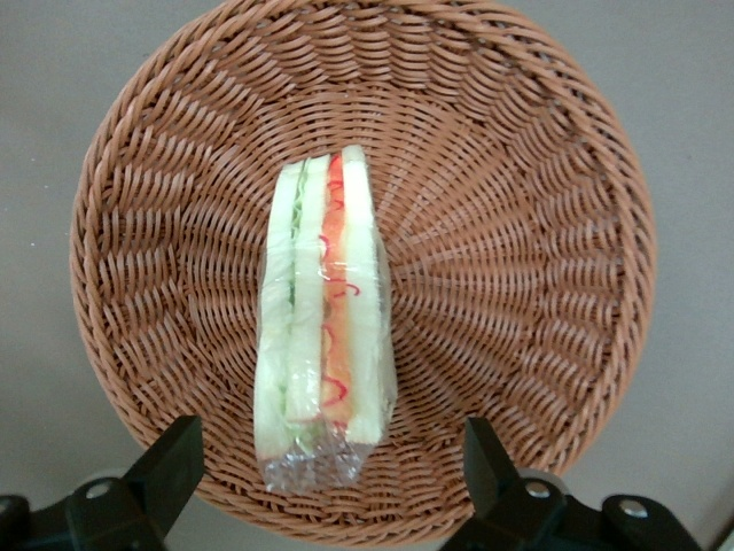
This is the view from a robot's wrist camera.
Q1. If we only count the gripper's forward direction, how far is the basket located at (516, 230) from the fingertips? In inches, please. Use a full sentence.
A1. Measured along the approach axis, the fingertips are short of the basket located at (516, 230) by 4 in.

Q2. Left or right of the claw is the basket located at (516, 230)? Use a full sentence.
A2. Horizontally, the basket located at (516, 230) is offset from the gripper to the right.

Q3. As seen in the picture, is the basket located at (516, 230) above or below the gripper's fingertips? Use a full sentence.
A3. In the picture, the basket located at (516, 230) is above the gripper's fingertips.

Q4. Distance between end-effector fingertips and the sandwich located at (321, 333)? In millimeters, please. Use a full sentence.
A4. The gap from the gripper tips to the sandwich located at (321, 333) is around 34 mm.

